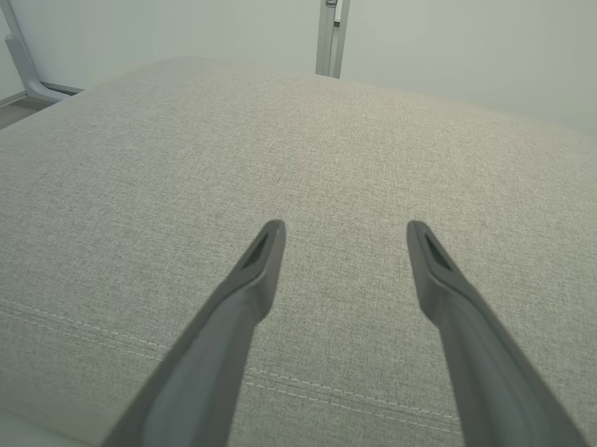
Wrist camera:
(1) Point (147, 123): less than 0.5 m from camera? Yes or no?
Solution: Yes
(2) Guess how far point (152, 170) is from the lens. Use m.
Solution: Around 0.258 m
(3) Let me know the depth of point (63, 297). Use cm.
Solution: Around 19.9 cm
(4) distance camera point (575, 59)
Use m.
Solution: Around 0.552 m
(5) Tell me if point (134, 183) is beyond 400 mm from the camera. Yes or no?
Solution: No
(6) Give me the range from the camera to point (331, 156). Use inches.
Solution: Around 10.6 in
